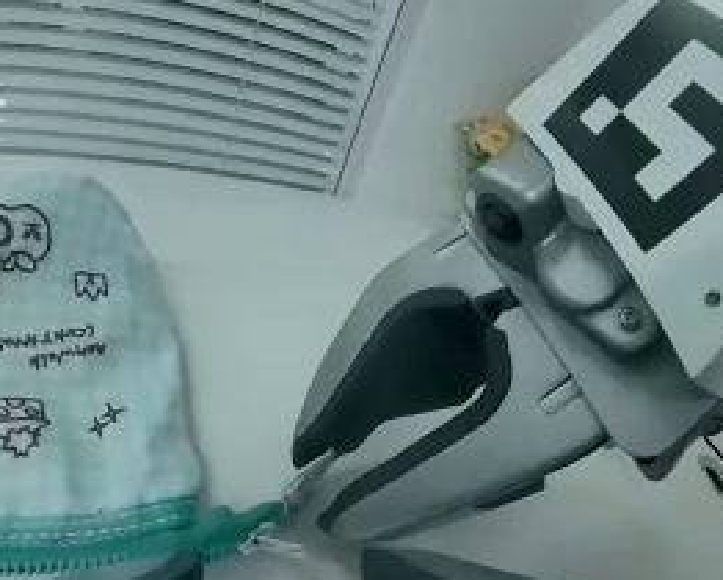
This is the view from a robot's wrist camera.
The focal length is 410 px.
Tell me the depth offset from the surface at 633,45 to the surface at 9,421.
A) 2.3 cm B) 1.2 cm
A)

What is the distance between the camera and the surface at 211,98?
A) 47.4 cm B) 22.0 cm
A)

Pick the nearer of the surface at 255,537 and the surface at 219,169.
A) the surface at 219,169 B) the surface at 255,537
B)

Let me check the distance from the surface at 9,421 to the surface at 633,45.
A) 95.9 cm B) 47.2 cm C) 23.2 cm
C)

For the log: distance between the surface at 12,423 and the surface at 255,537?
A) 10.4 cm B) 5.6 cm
A)

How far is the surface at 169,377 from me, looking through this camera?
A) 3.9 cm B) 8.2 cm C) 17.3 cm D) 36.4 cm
C)

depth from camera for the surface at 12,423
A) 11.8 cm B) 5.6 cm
A)

